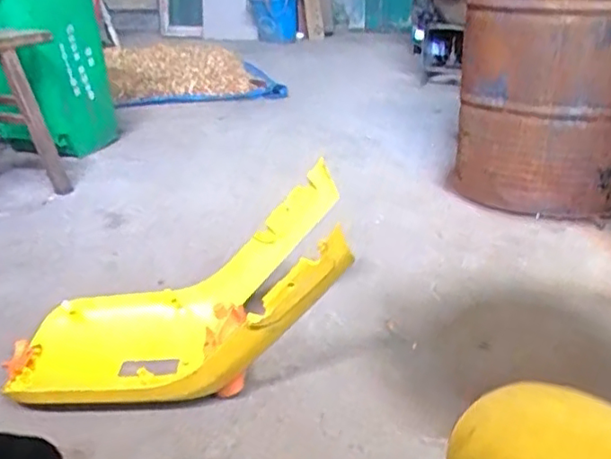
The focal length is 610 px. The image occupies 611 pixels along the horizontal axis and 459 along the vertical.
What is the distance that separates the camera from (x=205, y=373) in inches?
38.86

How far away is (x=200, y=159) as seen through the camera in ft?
7.556

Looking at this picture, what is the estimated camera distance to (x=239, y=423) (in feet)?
3.370

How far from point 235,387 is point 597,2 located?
4.567ft

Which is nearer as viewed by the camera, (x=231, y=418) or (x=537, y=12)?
(x=231, y=418)

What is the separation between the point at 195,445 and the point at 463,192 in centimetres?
138.1

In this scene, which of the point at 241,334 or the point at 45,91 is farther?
the point at 45,91

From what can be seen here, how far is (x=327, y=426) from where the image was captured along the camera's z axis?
103.4 centimetres

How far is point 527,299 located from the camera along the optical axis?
4.645 ft

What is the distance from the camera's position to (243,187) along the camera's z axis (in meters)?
2.204

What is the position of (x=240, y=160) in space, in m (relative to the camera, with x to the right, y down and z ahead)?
(-0.236, -0.251, 2.256)

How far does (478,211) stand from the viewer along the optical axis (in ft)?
6.506

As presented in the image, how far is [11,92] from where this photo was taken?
1887 mm

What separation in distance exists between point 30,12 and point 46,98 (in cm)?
29.1

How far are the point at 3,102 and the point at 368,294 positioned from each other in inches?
50.56

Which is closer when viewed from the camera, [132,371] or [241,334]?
[241,334]

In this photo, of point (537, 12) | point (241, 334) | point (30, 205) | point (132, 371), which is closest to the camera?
point (241, 334)

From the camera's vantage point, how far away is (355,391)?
1.118 metres

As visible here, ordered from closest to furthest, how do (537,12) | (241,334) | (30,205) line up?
(241,334)
(537,12)
(30,205)

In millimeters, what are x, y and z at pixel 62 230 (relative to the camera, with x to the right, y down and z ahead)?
(-774, 4, 2011)

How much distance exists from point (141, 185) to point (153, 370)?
1074 mm

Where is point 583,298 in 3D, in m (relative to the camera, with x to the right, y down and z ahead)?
(0.638, 0.158, 1.372)

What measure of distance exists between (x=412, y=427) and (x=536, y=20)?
117.5 cm
